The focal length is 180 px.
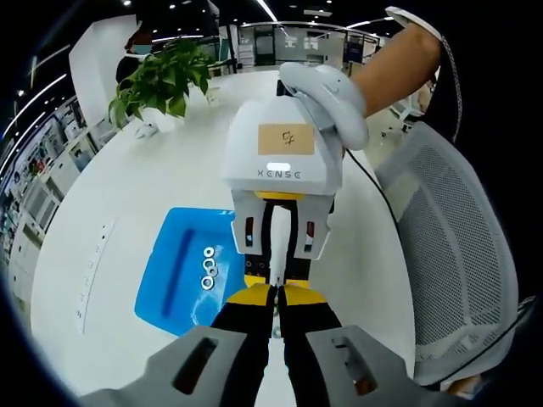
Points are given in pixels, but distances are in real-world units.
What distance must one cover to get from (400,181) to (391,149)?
1.877 meters

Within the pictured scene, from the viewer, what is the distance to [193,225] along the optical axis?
10.19 inches

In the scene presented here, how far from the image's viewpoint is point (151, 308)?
0.530 ft

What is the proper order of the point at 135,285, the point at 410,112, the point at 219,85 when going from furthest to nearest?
the point at 410,112 > the point at 219,85 > the point at 135,285

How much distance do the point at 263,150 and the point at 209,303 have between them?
0.689 ft

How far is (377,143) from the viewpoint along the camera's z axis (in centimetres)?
178.0

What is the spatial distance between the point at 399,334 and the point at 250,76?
155.3 centimetres

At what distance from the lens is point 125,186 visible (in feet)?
1.174

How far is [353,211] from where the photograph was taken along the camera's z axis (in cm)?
28.7

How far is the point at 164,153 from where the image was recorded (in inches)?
17.21

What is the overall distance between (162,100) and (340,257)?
23.11 inches

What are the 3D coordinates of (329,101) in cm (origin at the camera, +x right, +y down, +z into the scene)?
(2.6, -4.9, 7.2)

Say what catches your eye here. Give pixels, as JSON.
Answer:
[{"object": "grey mesh chair", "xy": [450, 255]}]

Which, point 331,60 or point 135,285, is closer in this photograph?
point 135,285

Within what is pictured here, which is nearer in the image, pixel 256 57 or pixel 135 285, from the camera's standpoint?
pixel 135 285

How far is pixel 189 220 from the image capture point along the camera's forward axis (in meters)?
0.249

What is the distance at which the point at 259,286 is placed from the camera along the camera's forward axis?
11.3 cm

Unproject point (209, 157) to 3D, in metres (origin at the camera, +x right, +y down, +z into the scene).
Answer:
(-0.156, -0.114, 0.403)
